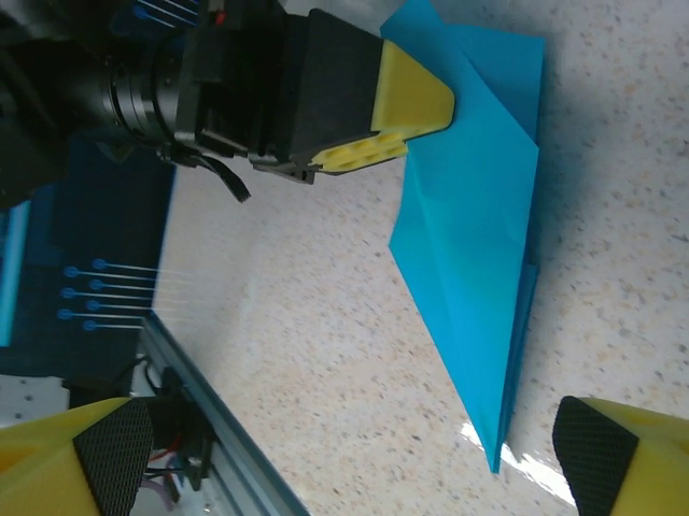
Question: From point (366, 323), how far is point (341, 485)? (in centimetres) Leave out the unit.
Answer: 10.7

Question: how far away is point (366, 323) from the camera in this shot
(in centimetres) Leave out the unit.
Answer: 27.3

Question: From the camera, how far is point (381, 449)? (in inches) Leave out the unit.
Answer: 9.7

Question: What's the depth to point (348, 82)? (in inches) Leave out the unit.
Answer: 6.5

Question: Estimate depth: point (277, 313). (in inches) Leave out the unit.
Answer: 14.6

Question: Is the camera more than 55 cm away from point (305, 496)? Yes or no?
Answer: No.

